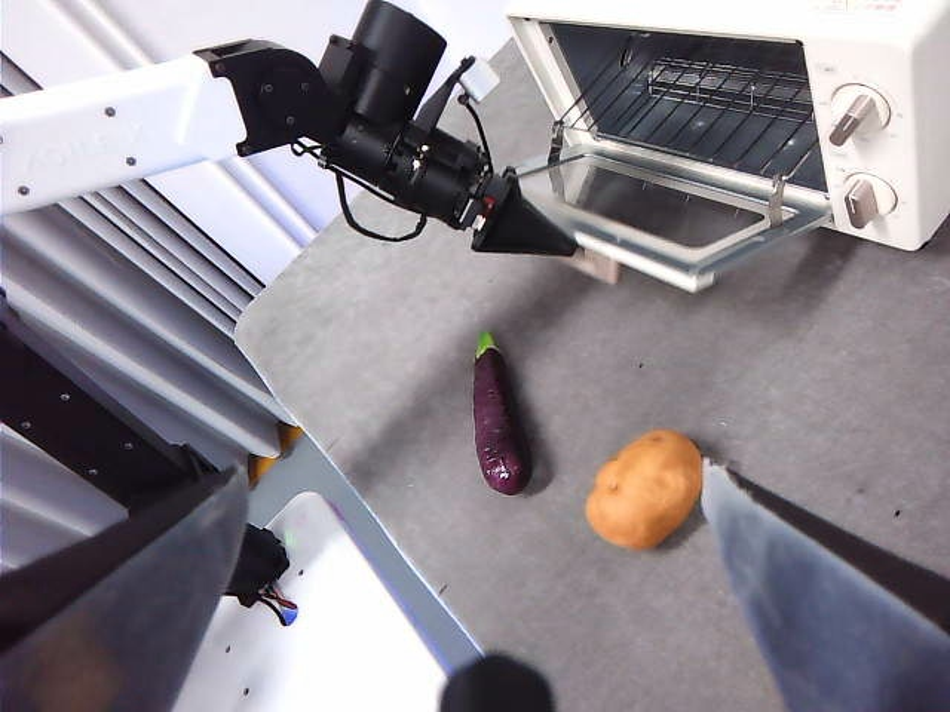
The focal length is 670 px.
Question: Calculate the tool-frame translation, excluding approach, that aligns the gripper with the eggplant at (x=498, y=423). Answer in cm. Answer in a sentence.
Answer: The in-plane displacement from the gripper axis to the eggplant at (x=498, y=423) amounts to 1.0 cm to the right and 18.7 cm down.

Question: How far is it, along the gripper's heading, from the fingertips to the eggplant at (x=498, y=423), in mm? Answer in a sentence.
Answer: Counting only the direction the gripper points, the eggplant at (x=498, y=423) is ahead of the jaw tips by 389 mm.

